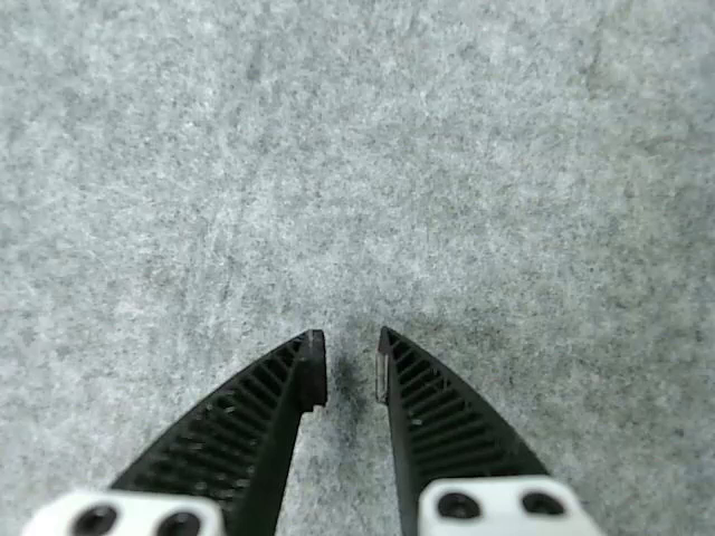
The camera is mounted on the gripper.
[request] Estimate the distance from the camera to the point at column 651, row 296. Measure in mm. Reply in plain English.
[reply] It's 144 millimetres away.
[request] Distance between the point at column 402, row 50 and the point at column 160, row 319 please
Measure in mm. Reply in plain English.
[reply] Best guess: 113 millimetres.
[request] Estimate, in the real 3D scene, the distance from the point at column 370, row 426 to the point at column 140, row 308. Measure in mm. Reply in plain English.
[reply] Around 82 millimetres, point to point.
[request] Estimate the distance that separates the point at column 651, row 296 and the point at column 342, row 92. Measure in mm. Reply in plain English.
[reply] Around 108 millimetres, point to point.
